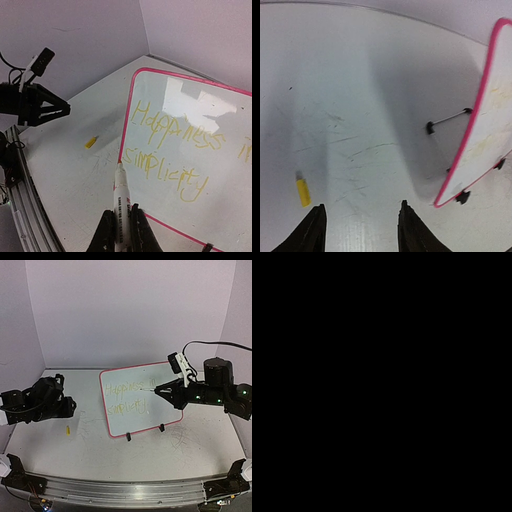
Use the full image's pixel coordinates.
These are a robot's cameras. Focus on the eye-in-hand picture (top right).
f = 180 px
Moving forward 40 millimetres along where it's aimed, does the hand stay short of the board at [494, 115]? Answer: yes
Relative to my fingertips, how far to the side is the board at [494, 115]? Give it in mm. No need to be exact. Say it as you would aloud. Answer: right by one hundred fifty-four millimetres
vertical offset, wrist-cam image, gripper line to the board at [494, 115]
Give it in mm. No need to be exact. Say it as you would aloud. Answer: up by twenty-one millimetres
